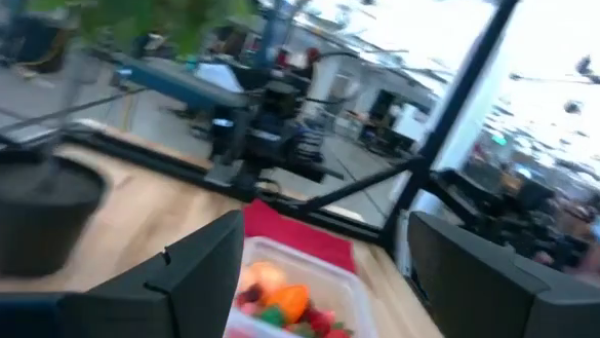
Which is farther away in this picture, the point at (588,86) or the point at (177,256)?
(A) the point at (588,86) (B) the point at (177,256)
A
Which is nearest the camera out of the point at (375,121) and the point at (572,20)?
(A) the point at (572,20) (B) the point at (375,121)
A
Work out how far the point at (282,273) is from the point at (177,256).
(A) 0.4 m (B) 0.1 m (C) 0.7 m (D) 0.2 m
A
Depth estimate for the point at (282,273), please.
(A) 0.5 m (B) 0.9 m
A
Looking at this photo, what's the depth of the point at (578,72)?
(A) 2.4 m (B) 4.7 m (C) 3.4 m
C
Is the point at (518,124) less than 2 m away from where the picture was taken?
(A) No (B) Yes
A
